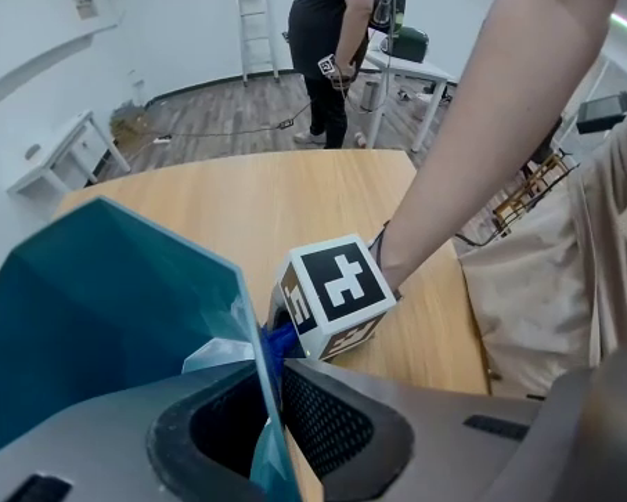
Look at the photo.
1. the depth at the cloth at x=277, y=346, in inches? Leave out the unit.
10.0
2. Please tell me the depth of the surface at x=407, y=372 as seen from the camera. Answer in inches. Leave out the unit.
12.5
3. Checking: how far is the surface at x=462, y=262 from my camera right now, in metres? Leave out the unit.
0.432
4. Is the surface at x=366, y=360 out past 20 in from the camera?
No.
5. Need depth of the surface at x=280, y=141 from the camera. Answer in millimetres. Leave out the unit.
1898
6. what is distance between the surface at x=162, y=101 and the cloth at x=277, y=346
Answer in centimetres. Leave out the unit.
428.9
